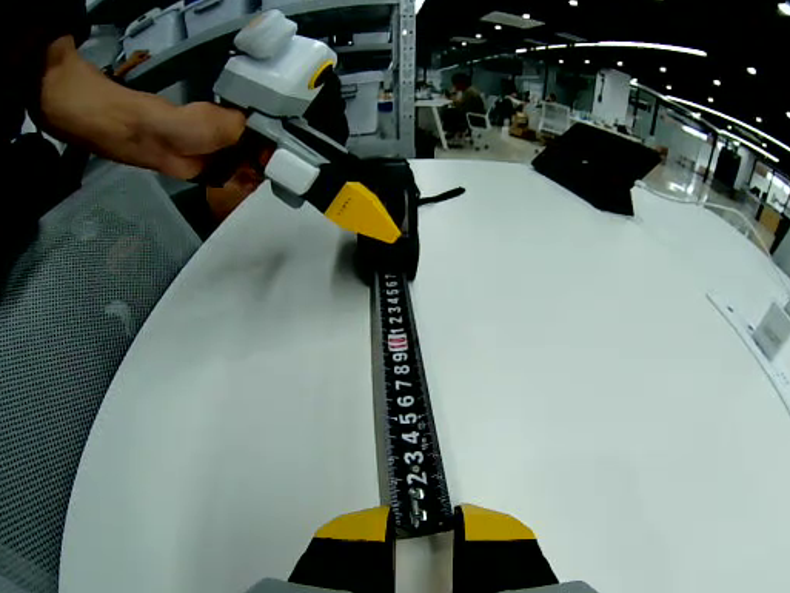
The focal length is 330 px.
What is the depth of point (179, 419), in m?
0.152
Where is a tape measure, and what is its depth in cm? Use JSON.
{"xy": [416, 496], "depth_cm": 11.3}
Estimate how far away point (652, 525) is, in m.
0.118
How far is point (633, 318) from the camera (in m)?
0.230
